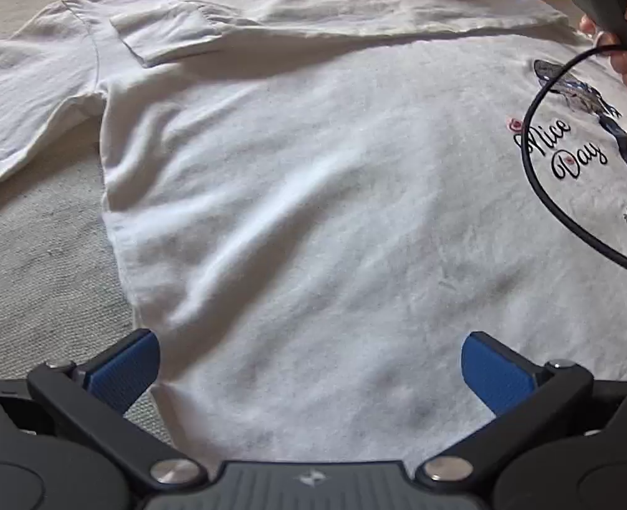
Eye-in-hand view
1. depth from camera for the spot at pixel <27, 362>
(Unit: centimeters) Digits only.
14.8
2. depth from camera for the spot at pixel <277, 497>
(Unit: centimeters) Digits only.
5.9
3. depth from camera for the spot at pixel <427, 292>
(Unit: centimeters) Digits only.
18.7
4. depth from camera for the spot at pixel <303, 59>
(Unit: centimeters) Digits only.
28.1
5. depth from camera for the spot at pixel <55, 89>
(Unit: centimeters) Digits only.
23.6
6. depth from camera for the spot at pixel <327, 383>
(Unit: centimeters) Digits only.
16.2
